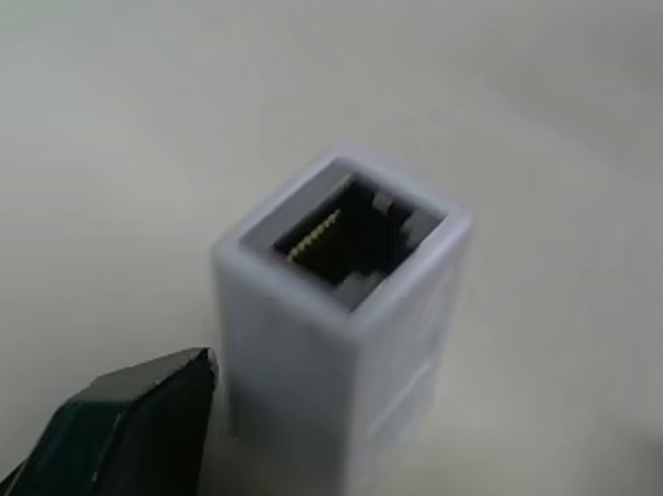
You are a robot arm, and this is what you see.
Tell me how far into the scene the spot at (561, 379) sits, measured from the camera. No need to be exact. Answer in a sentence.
It's 4 inches away.
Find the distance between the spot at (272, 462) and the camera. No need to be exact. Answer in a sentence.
Its depth is about 4 inches.
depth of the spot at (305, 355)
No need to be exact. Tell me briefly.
About 3 inches.
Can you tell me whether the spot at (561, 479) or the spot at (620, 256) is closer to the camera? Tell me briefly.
The spot at (561, 479).
